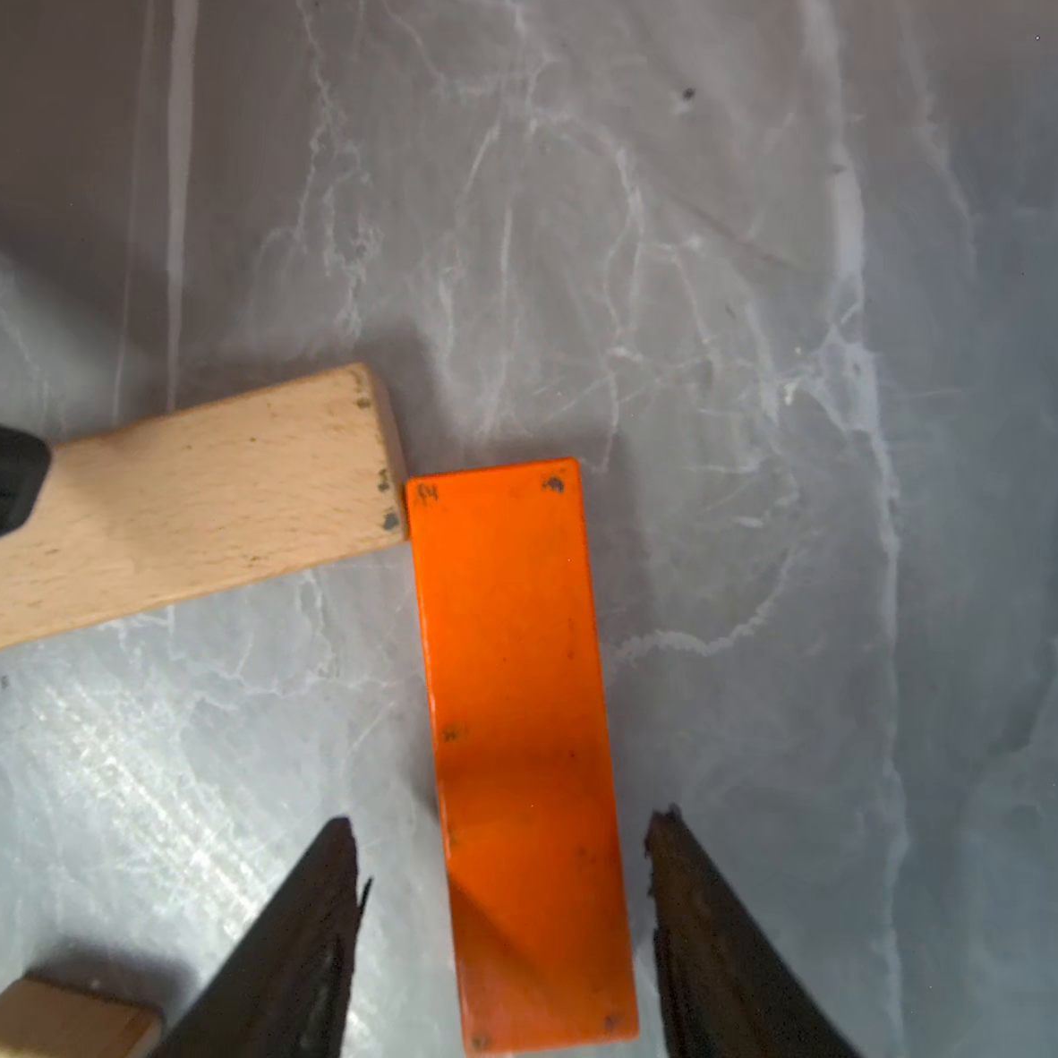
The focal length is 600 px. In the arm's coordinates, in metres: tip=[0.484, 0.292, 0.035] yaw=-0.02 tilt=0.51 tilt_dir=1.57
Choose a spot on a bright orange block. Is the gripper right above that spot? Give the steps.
Bright orange block: at (517, 729)
Spot straight below the gripper: (510, 840)
Error right in the image ≈ 0.001 m
Error up in the image ≈ 0.017 m
Image right, in the arm's axes = (cos(yaw), sin(yaw)) = (cos(-0.02), sin(-0.02)) = (1.000, -0.020)
Image up, in the arm's axes = (-sin(yaw), cos(yaw)) = (0.020, 1.000)
Move = error right · image right + error up · image up = 0.001 · (1.000, -0.020) + 0.017 · (0.020, 1.000) = (0.001, 0.017) m
Target = tip + move = (0.484, 0.292) + (0.001, 0.017) = (0.485, 0.309) m
Length of the move = √(0.001² + 0.017²) = 0.017 m
Lined up (within 0.02 m)? 0.017 < 0.02, so yes
